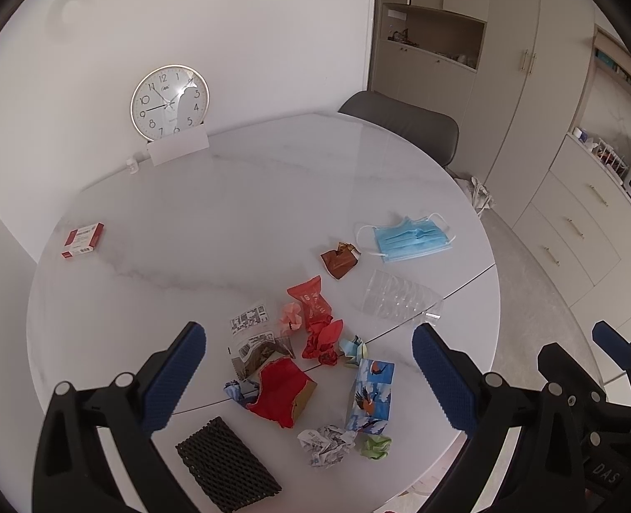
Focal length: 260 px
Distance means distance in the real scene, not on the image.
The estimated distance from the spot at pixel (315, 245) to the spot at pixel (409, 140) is 611 mm.
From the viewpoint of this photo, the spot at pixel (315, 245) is 472 mm away.
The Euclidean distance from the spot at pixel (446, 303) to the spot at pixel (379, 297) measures 126 mm.
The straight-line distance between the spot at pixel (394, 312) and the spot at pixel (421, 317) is 48 mm.
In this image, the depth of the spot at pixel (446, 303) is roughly 405 mm.
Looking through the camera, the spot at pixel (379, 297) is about 411 mm away.
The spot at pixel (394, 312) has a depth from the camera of 394 mm.
